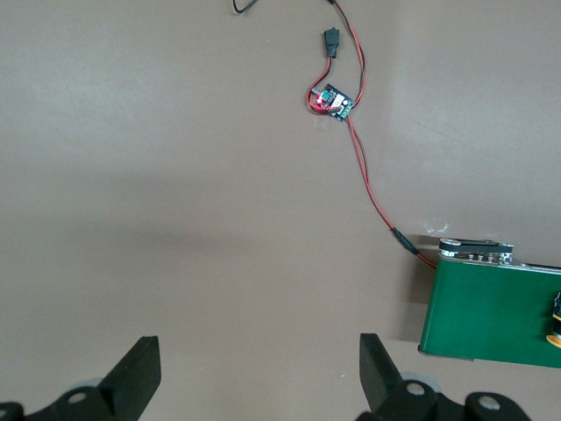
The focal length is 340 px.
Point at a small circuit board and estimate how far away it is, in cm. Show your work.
Location: (331, 98)
Edges: (321, 93), (348, 111)
Span in the image = √((348 − 321)² + (111 − 93)²) = 32 px
Actual span ≈ 4.9 cm
Depth = focal length × actual span ÷ span in the image = 340 × 4.9 ÷ 32 = 52.1 cm
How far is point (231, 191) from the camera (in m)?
0.539
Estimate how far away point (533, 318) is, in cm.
49.7
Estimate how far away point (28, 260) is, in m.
0.565
